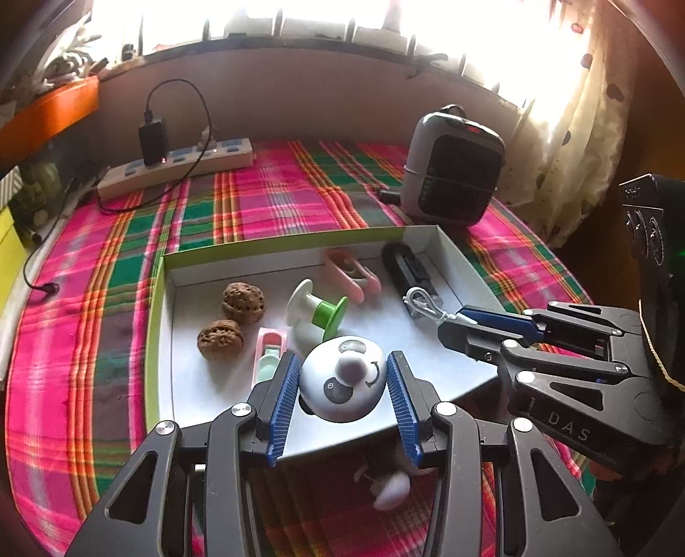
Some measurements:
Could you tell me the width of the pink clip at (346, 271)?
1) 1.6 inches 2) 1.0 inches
2
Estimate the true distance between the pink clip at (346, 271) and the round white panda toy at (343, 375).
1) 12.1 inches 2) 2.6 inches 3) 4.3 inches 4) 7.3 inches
3
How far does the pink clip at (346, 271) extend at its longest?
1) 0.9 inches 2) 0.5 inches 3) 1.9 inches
3
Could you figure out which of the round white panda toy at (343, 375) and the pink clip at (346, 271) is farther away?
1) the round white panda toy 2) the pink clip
2
